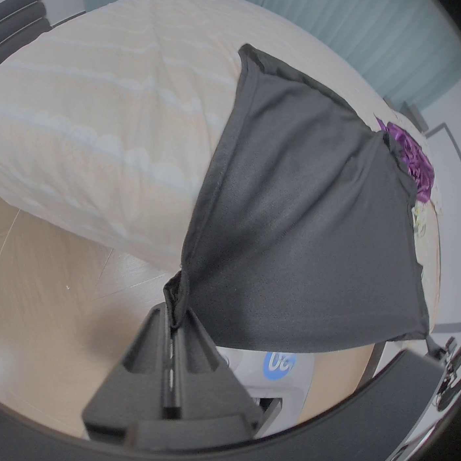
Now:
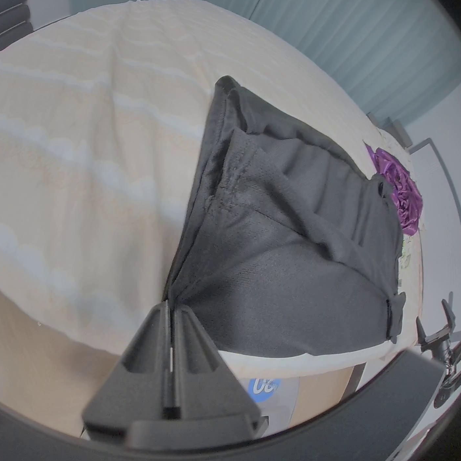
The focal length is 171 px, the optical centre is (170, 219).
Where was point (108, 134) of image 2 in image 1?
[163, 78]
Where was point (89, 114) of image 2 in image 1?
[146, 67]
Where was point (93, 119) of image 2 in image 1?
[150, 70]
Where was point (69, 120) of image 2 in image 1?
[132, 69]
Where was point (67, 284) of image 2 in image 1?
[139, 158]
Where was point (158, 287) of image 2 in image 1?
[208, 162]
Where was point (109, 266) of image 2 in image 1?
[173, 146]
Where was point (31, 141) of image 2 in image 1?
[105, 80]
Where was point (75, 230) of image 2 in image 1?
[147, 125]
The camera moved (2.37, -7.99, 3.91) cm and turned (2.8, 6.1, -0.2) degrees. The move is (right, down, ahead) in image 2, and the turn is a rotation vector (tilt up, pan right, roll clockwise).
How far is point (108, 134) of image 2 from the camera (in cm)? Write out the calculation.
Match in image 1: (163, 78)
Lens distortion: too large to triangulate
Depth ≈ 11.7 cm
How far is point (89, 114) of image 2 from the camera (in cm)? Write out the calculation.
Match in image 1: (146, 67)
Lens distortion: too large to triangulate
Depth ≈ 11.9 cm
